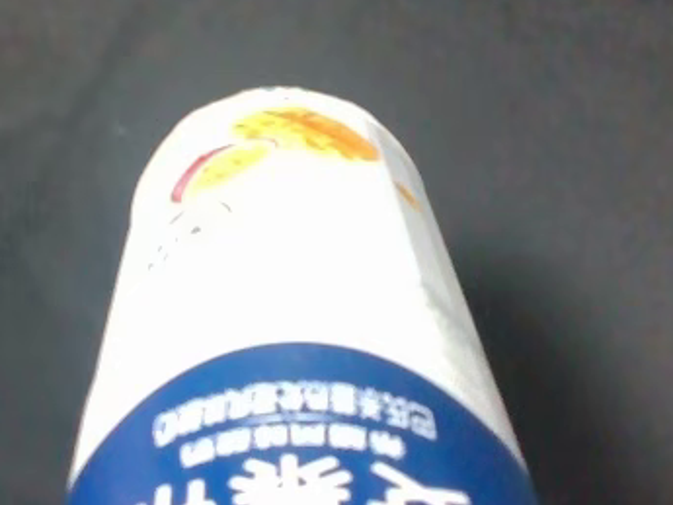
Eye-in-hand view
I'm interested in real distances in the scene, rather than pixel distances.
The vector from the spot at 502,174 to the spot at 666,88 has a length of 1.8 in.
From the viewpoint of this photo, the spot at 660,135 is 12.2 in away.
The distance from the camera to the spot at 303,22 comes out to 11.9 in.
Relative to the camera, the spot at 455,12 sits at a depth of 11.9 in.
